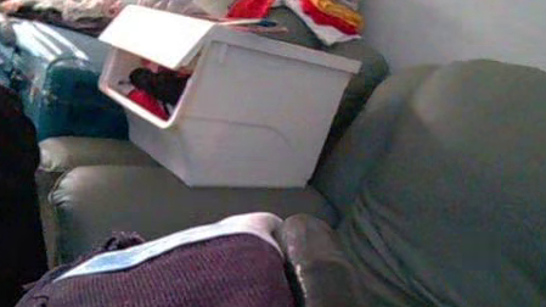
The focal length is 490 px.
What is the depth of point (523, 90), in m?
0.731
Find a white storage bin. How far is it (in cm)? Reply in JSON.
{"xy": [248, 123], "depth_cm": 84.0}
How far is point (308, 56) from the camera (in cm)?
83.1
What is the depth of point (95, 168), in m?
0.850
